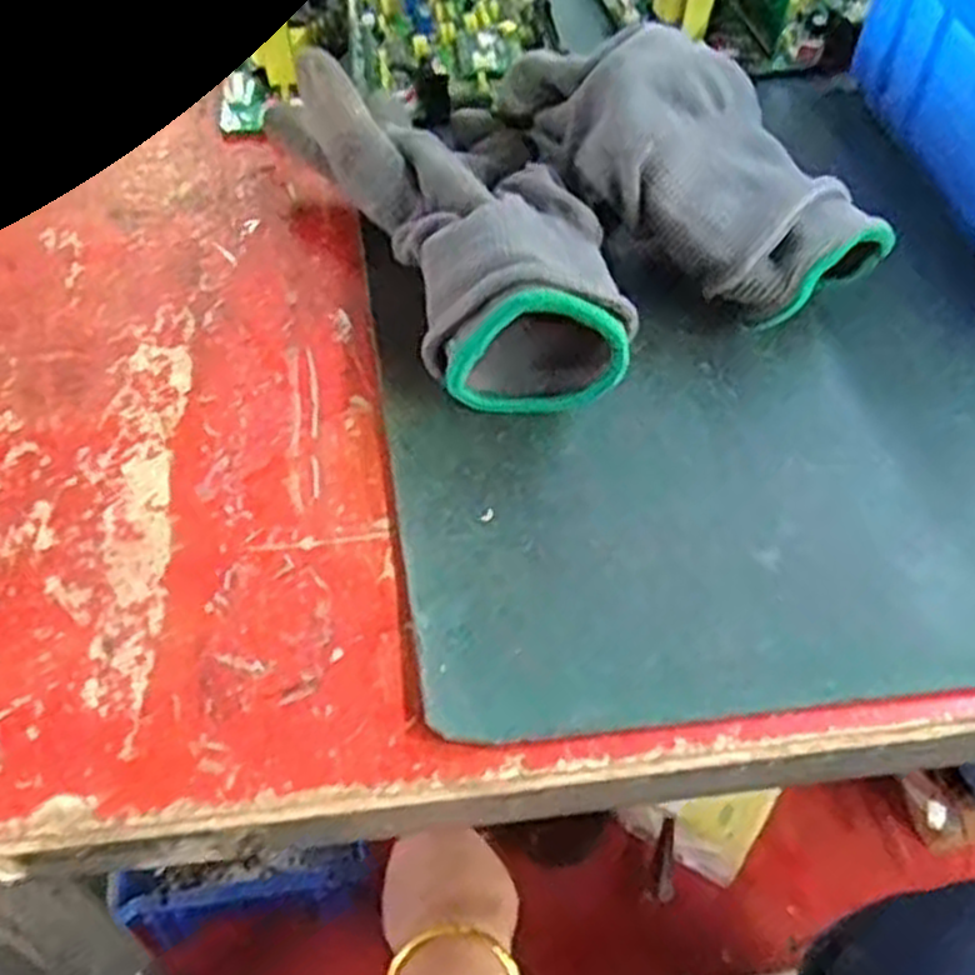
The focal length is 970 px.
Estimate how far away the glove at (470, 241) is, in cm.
36.1
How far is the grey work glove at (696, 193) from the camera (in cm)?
36.7
